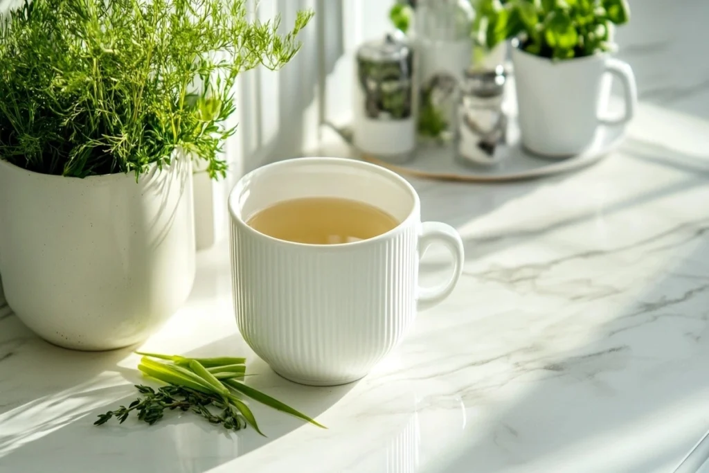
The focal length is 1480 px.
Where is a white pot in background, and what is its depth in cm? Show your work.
Location: (567, 100)
Endpoints: (519, 115), (633, 79)
Apparent size = √((633 - 519)² + (115 - 79)²) = 120 px
Real size ≈ 11.5 cm
Depth = focal length × real size / apparent size = 1480 × 11.5 / 120 = 141.8 cm
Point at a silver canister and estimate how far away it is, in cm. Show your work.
Location: (385, 100)
Endpoints: (385, 36), (386, 159)
Apparent size = √((386 - 385)² + (159 - 36)²) = 123 px
Real size ≈ 11.7 cm
Depth = focal length × real size / apparent size = 1480 × 11.7 / 123 = 140.8 cm
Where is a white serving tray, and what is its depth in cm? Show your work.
Location: (507, 152)
Endpoints: (360, 156), (622, 140)
Apparent size = √((622 - 360)² + (156 - 140)²) = 262 px
Real size ≈ 25.3 cm
Depth = focal length × real size / apparent size = 1480 × 25.3 / 262 = 142.9 cm
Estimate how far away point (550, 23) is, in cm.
137.3
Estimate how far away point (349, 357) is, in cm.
109.7
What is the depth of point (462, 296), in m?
1.246
